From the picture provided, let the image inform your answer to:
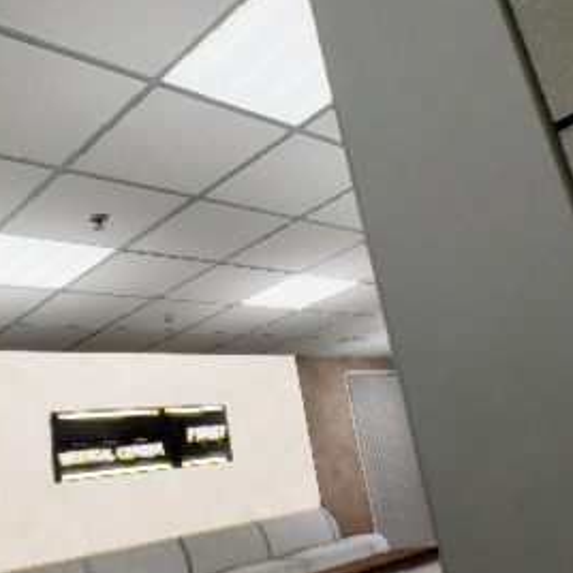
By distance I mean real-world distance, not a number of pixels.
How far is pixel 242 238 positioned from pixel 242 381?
4.57 m

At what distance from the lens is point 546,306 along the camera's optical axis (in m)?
0.79

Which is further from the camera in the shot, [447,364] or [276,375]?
[276,375]

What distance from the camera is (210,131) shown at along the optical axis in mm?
3902

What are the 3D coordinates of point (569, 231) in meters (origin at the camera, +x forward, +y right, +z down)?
(0.77, 0.32, -0.06)

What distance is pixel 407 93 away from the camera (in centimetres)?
95

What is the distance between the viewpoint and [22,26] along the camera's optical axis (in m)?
2.82

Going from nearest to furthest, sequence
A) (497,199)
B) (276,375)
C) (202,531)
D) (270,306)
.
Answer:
(497,199)
(270,306)
(202,531)
(276,375)

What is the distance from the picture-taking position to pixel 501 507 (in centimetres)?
81

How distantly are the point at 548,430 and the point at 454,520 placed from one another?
17 centimetres

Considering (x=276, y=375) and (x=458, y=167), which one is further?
(x=276, y=375)

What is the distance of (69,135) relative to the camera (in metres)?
3.69

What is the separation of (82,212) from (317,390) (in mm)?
6817

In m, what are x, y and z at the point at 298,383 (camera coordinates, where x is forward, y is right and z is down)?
(10.59, 0.18, 1.43)

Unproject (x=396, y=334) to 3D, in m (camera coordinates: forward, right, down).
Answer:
(0.93, 0.15, 0.06)

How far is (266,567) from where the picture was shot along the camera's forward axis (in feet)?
26.4

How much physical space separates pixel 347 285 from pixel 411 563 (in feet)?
9.65

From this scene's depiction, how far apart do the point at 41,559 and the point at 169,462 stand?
1815mm

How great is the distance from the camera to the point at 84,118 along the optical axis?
3.55 metres

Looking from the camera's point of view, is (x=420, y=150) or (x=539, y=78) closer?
(x=539, y=78)

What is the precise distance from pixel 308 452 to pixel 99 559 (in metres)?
3.68

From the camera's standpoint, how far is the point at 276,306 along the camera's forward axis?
25.6ft

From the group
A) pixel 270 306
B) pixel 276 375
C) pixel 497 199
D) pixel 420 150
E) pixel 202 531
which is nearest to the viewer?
pixel 497 199
